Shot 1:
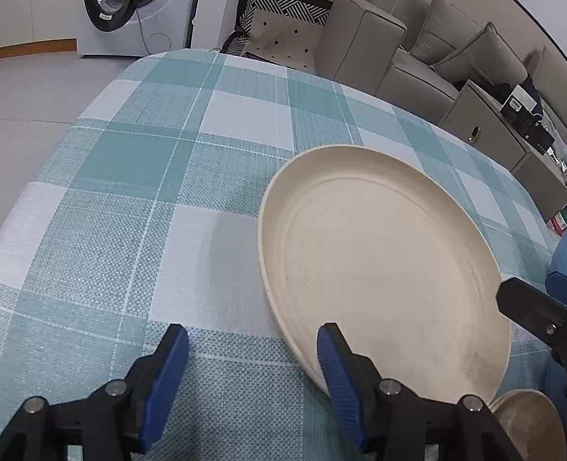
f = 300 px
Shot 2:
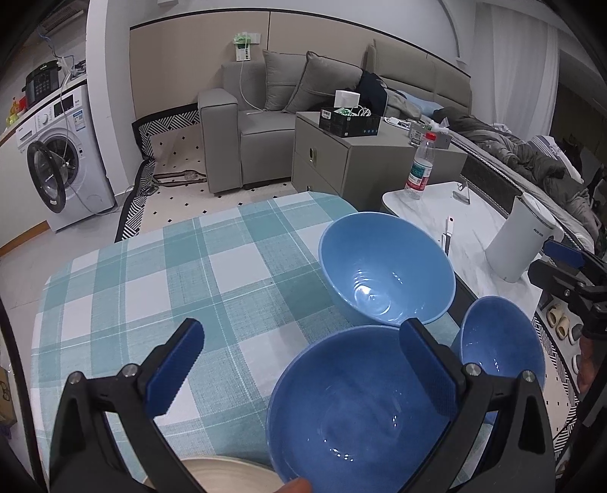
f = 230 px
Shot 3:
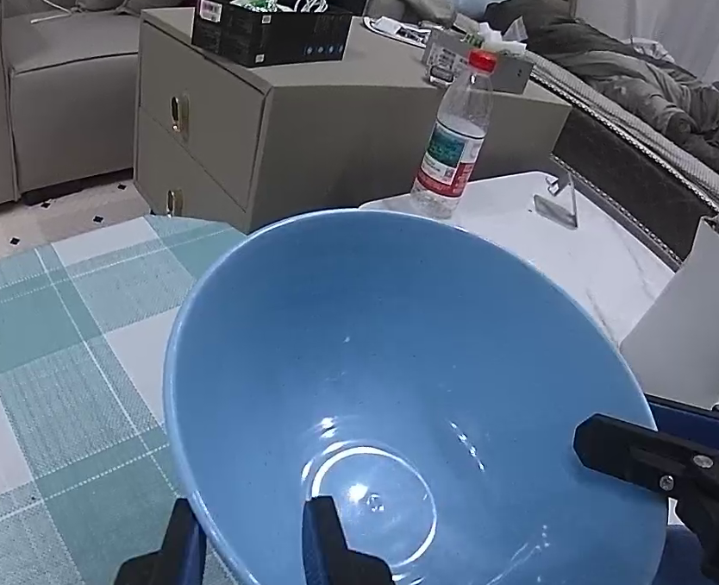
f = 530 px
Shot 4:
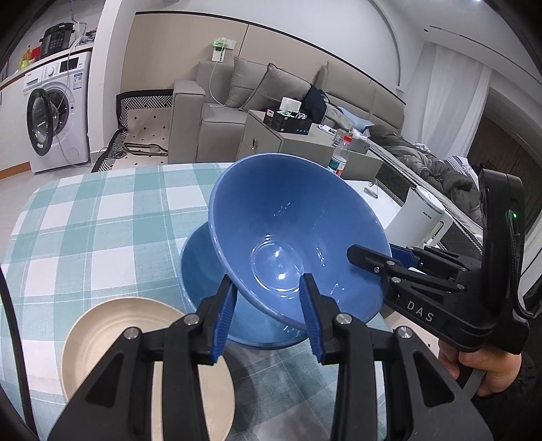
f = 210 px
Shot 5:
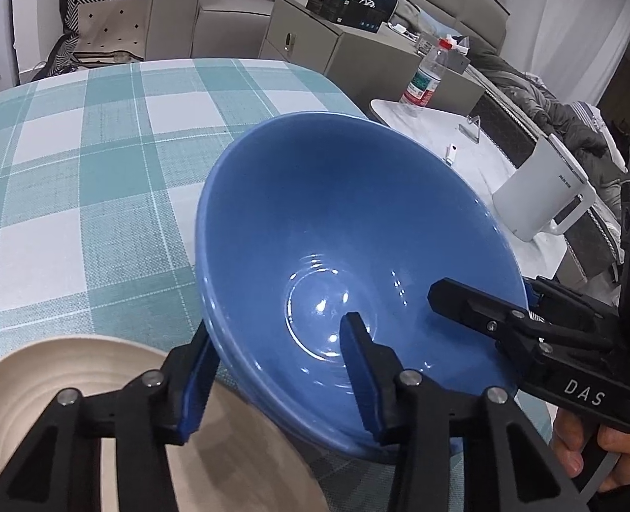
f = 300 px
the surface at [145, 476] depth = 4.2 cm
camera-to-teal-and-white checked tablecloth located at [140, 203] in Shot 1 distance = 15.9 cm
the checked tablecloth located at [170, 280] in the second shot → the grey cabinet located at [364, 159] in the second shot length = 61.5 cm
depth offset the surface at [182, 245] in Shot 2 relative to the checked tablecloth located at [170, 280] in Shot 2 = 5.0 cm
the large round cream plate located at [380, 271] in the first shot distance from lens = 18.1 cm
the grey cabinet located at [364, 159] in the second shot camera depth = 65.7 cm
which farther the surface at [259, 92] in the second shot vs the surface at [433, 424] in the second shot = the surface at [259, 92] in the second shot
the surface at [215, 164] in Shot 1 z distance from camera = 19.6 cm
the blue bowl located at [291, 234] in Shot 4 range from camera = 22.5 cm
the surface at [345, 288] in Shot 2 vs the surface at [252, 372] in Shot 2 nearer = the surface at [252, 372] in Shot 2
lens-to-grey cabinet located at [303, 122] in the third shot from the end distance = 61.9 cm
